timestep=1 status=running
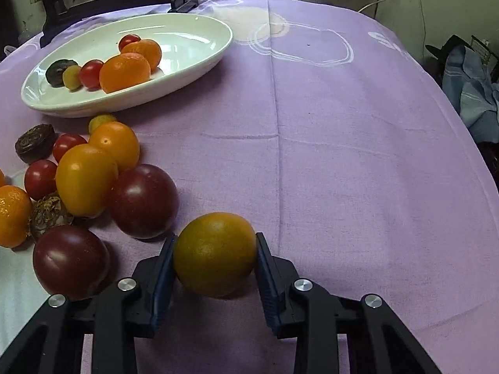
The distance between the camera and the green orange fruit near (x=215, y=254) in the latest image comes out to 9.2 cm.
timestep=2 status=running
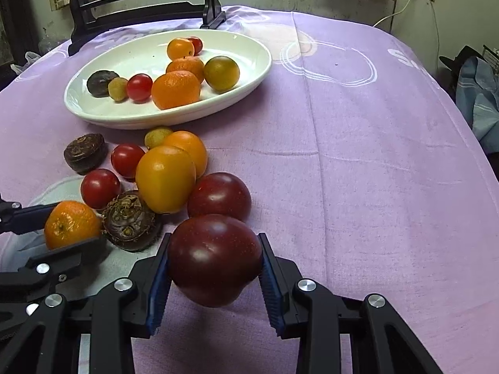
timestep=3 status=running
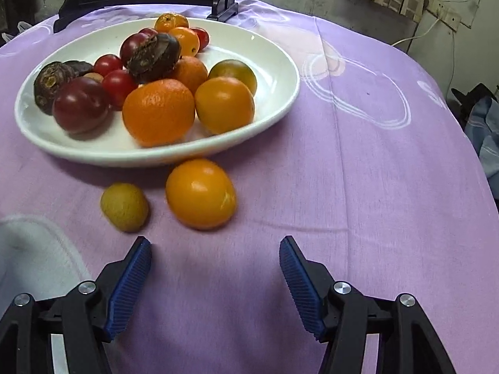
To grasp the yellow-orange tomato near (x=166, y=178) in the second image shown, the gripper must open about 3.6 cm.
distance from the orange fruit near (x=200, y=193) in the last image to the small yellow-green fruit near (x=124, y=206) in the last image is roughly 4.0 cm
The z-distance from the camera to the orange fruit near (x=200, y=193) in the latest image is 11.6 cm.
